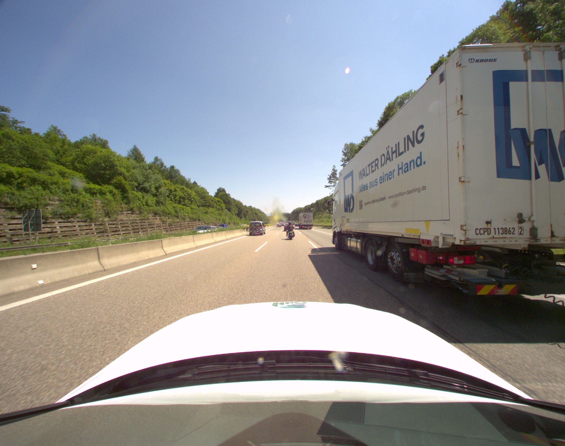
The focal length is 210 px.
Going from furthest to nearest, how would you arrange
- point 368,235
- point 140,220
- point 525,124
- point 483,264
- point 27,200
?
point 140,220, point 27,200, point 368,235, point 483,264, point 525,124

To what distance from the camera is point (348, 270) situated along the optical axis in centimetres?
651

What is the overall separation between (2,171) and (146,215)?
21.7 metres

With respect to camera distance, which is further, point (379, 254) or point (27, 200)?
point (27, 200)

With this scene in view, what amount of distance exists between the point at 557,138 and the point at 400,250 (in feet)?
9.93

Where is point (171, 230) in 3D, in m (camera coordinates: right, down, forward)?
(-28.56, 2.05, 52.44)

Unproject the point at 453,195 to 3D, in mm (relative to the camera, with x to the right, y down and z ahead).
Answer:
(2548, -390, 3223)

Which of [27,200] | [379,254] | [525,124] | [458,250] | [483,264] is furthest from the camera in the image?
[27,200]

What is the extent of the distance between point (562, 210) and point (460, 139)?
1414mm

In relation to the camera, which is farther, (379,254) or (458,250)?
(379,254)

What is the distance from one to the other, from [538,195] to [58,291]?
29.1 ft

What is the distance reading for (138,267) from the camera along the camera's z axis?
764cm

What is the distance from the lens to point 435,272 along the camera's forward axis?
4086 mm

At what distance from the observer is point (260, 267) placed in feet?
23.1

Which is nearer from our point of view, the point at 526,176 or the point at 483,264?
the point at 526,176

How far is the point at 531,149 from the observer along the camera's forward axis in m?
2.53

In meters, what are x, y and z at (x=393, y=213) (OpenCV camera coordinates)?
(2.56, -0.19, 5.05)

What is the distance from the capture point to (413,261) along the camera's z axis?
14.7ft

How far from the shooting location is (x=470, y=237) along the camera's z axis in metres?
2.96

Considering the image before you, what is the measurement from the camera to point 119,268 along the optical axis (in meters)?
7.40

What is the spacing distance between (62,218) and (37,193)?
147 inches

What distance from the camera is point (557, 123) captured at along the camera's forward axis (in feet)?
8.33

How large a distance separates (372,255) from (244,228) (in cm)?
2518
